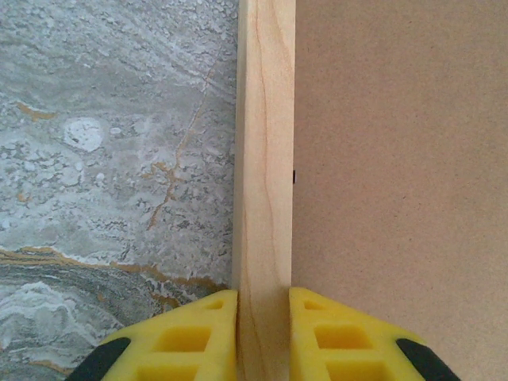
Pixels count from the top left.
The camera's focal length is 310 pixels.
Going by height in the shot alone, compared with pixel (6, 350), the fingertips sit higher.
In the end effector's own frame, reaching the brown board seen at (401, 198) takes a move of 2.0 inches to the right, 0.8 inches up and 1.3 inches forward.
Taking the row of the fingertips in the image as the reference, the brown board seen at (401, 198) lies above it.
